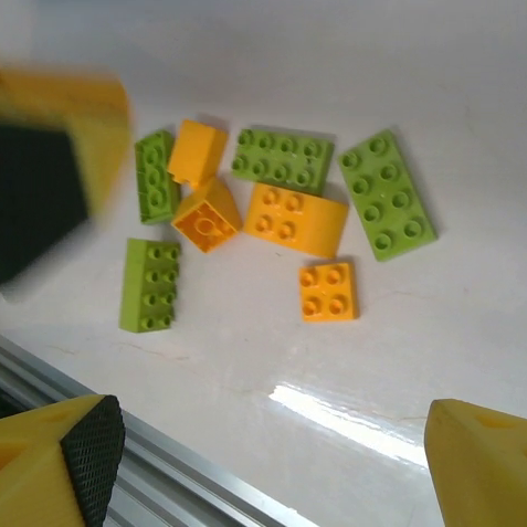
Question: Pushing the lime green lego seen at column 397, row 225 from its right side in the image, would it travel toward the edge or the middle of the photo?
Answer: The middle

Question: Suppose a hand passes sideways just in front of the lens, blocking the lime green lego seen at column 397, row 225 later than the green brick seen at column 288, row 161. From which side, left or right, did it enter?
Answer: Left

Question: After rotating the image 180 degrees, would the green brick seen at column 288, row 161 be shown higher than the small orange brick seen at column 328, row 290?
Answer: No

